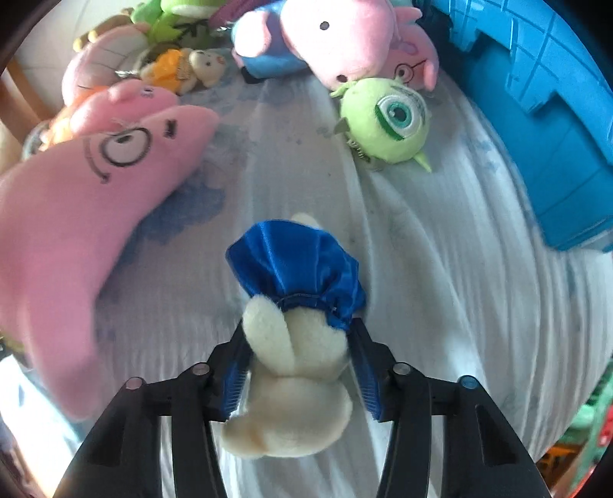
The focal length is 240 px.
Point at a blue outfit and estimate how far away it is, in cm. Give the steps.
Pixel: (292, 263)
Edge pixels: (285, 310), (312, 228)
Size in pixels = sqrt((312 - 285)^2 + (310 - 228)^2) = 86 px
Physical size: about 3.9 cm
Distance = focal length * physical size / size in pixels = 240 * 3.9 / 86 = 10.9 cm
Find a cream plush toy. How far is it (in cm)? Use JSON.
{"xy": [299, 405], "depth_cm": 8.3}
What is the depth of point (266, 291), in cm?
10.1
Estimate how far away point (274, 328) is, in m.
0.092
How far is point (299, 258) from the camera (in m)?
0.103
